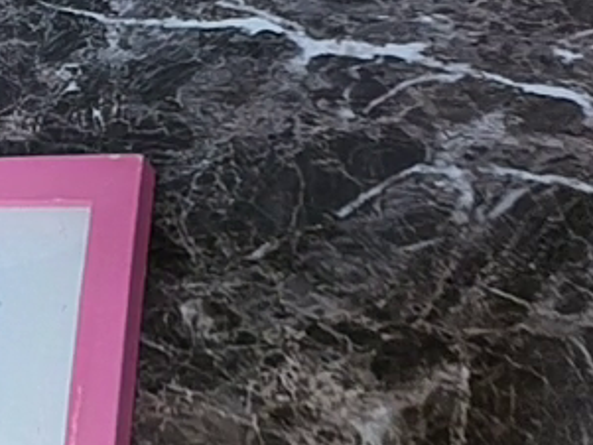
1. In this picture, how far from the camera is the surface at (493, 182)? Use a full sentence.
The distance from the camera to the surface at (493, 182) is 10.7 inches.
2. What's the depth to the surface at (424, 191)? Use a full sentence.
The z-distance from the camera to the surface at (424, 191) is 10.8 inches.
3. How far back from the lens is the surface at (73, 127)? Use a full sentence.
The distance from the camera to the surface at (73, 127) is 11.7 inches.
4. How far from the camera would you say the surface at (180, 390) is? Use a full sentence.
In this image, the depth of the surface at (180, 390) is roughly 10.1 inches.
